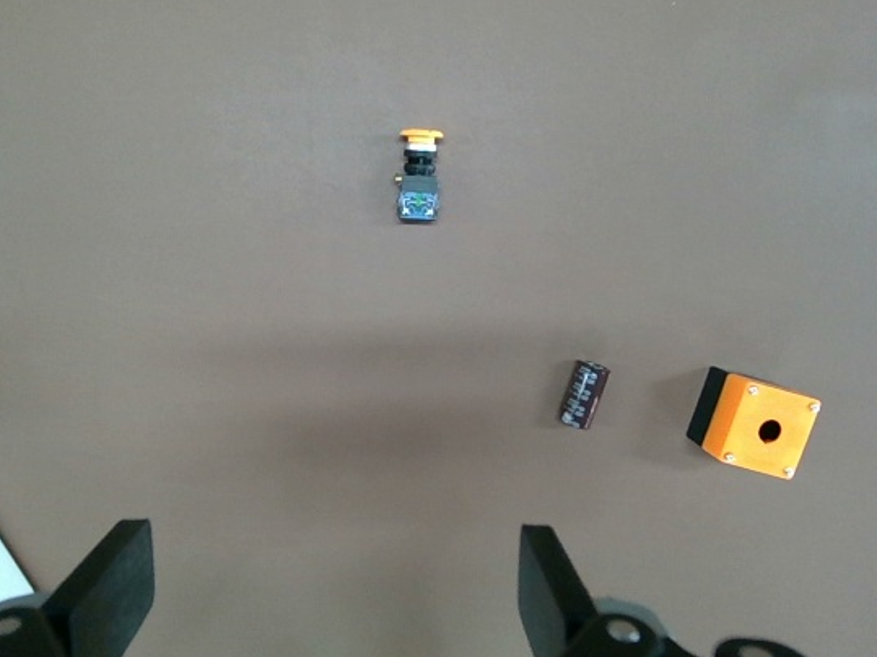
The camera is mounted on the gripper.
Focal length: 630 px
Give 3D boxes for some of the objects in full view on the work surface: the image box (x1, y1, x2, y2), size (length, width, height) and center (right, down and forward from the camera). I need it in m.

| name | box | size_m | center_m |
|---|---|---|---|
| yellow push button switch | [687, 368, 820, 480] | [0.087, 0.080, 0.051] | [0.294, 0.086, 0.626] |
| black cylindrical capacitor | [561, 361, 610, 429] | [0.062, 0.027, 0.030] | [0.136, 0.061, 0.616] |

